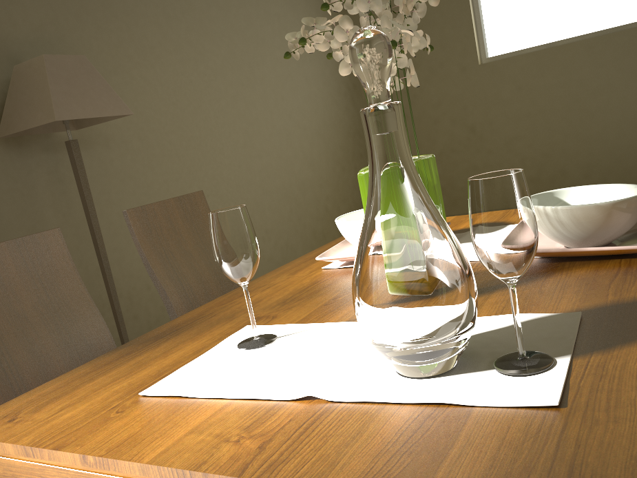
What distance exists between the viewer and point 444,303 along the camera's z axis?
70 centimetres

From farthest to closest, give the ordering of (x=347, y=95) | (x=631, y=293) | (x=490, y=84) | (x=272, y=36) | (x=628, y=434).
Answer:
1. (x=347, y=95)
2. (x=490, y=84)
3. (x=272, y=36)
4. (x=631, y=293)
5. (x=628, y=434)

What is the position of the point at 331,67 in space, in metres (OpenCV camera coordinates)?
(0.14, -1.80, 6.44)

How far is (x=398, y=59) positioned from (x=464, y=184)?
582 cm

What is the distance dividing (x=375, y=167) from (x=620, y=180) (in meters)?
5.88

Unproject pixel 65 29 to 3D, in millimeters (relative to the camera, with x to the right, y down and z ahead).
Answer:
(-1525, -1258, 3727)

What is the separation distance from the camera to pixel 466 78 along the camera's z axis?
636 cm

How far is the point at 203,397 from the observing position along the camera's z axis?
84 centimetres

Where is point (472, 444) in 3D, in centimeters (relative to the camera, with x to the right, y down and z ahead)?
(15, 20, 59)

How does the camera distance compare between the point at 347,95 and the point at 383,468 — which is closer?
the point at 383,468

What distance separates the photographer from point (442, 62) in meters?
6.45

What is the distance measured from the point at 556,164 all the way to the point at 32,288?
5625 millimetres

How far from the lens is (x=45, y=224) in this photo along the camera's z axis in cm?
350

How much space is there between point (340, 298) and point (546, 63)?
5.51 metres

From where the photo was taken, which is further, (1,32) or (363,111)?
(1,32)

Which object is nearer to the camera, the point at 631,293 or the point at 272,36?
the point at 631,293

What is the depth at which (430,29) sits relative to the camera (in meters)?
6.43

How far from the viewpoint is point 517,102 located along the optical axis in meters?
6.16

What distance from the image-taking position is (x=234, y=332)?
3.72 feet

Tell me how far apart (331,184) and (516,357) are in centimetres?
554

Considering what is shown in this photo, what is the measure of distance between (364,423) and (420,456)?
0.10 m

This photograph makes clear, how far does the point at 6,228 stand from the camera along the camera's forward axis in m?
3.31

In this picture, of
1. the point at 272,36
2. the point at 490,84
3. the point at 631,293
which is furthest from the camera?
the point at 490,84
